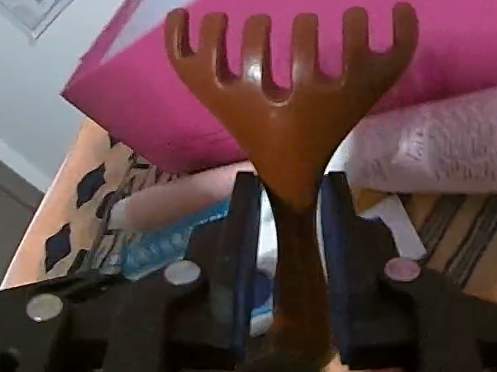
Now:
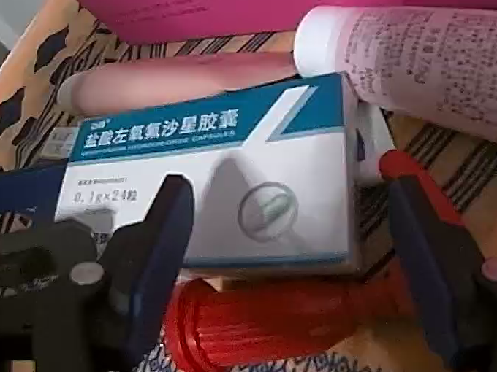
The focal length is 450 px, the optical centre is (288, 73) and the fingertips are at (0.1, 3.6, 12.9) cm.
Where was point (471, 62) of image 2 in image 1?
[453, 134]
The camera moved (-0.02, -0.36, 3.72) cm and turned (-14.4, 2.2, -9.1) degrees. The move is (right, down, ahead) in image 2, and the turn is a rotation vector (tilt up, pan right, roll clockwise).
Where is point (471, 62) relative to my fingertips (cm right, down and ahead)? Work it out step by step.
Same point in image 1: (453, 134)
Lens distortion: noticeable, but triangulation still works here
With the camera's turn undone = (453, 134) rotated by (14.4, -2.2, 9.1) degrees = (430, 44)
Parallax in x = 430 − 471 = -41 px
Pixels from centre = 430 − 288 = 142 px
Depth = (focal length × move right − pixels from centre × move ahead) ÷ parallax = (450 × (-0.02) − 142 × 3.72) ÷ (-41) = (-9 − 528.24) ÷ (-41) = -537.24 ÷ (-41) = 13.1 cm
Right of the camera ≈ 5.6 cm
Down from the camera ≈ -0.3 cm
Offset = (right, down, depth) − fingertips = (5.6, -0.3, 13.1) − (0.1, 3.6, 12.9) = (5.5, -3.9, 0.2) cm
Between the fingers? no
